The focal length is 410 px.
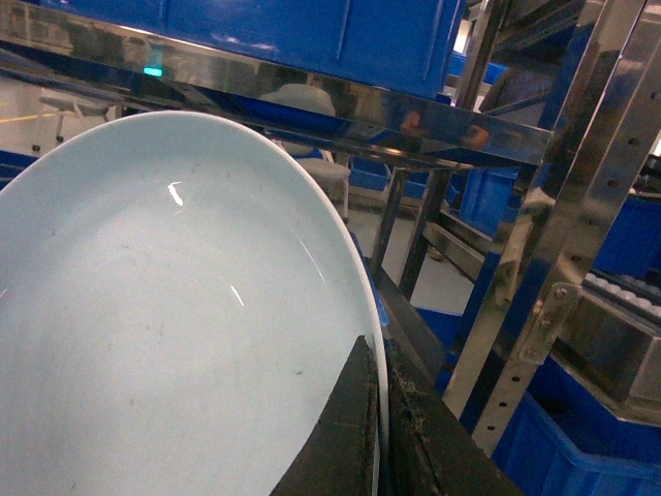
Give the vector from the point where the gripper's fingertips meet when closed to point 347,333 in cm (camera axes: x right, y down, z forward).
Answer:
(-0.7, -0.5, -0.2)

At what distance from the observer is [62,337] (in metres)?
0.141

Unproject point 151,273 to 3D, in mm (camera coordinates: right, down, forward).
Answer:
(-62, 6, 139)

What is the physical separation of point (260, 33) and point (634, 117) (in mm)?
394

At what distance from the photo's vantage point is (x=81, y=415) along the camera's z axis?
13.2cm

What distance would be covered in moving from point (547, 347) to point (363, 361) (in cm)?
50.3

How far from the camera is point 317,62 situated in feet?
1.432

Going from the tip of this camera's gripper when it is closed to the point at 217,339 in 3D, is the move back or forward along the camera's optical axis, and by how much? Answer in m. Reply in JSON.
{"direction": "forward", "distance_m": 0.024}

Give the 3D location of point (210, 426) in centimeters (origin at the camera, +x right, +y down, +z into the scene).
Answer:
(-3.6, 4.8, 11.7)

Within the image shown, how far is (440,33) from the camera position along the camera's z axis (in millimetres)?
438

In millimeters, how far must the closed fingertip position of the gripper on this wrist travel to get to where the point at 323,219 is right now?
34

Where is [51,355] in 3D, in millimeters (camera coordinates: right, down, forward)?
(-97, 34, 140)

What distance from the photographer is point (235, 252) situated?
130mm

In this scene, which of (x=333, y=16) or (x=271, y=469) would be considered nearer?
(x=271, y=469)

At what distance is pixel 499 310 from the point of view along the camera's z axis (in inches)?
21.57

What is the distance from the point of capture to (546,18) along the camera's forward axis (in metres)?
0.817

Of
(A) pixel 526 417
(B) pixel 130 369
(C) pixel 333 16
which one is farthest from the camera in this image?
(A) pixel 526 417

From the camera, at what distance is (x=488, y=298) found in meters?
0.557

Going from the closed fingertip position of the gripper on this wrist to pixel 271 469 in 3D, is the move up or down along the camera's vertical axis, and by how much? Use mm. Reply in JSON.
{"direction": "down", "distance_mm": 32}

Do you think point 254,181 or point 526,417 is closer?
point 254,181

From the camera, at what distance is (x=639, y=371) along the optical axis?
1.561ft

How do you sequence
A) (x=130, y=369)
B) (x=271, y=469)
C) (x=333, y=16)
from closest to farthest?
(x=271, y=469), (x=130, y=369), (x=333, y=16)

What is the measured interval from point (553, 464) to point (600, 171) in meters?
0.488

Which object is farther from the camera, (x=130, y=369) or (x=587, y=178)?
(x=587, y=178)

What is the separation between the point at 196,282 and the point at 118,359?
0.119 feet

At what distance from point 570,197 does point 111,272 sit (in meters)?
0.481

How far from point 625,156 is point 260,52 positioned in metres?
0.399
